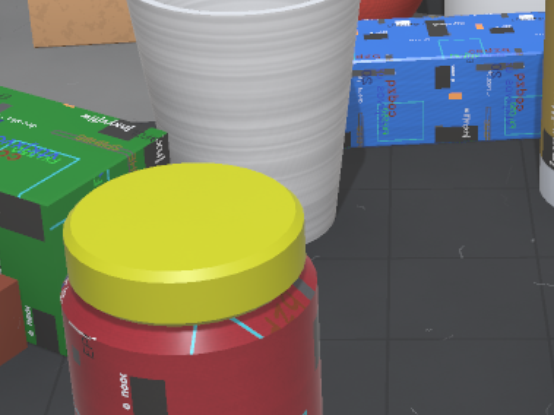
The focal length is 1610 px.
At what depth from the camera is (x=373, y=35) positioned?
2.153ft

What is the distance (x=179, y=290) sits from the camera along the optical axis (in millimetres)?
370

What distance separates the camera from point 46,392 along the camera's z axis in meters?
0.511

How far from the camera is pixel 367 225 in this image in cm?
59.6

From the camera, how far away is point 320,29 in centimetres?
53.8

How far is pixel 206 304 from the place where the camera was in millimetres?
373

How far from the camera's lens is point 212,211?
0.395 metres

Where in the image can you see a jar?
[196, 370]

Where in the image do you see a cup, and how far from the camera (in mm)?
(256, 60), 534 mm
